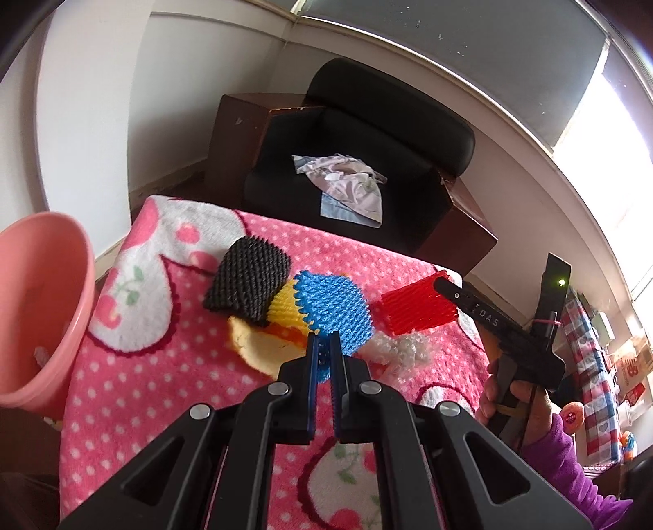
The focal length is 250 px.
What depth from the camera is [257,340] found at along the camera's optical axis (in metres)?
0.21

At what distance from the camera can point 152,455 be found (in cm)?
3.9

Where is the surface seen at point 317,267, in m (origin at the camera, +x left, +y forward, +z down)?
(0.012, 0.315, 0.003)

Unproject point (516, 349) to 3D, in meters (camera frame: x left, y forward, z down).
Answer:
(-0.161, 0.159, 0.069)

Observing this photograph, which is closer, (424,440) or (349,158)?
(424,440)

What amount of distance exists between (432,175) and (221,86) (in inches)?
41.61

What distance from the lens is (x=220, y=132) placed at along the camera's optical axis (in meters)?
0.65

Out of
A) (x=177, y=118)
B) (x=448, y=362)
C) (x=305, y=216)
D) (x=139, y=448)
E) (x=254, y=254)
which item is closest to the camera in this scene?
(x=139, y=448)

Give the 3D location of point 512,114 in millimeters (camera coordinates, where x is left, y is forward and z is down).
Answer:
(-933, 841, -774)

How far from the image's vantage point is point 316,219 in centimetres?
69.7

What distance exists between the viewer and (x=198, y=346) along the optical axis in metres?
0.19

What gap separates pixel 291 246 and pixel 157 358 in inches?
8.09

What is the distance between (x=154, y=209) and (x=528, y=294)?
2.01 m

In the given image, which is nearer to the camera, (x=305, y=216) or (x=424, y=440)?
(x=424, y=440)

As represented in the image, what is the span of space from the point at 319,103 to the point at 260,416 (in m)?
1.19

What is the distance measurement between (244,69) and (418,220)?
1130 mm

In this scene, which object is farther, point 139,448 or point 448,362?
point 448,362

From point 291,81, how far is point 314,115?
1.847 ft

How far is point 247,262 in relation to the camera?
0.24m

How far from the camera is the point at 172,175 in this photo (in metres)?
0.99

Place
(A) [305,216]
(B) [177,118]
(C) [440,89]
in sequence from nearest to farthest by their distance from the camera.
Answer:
1. (A) [305,216]
2. (B) [177,118]
3. (C) [440,89]

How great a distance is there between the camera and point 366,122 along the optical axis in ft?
3.25

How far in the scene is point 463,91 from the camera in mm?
873
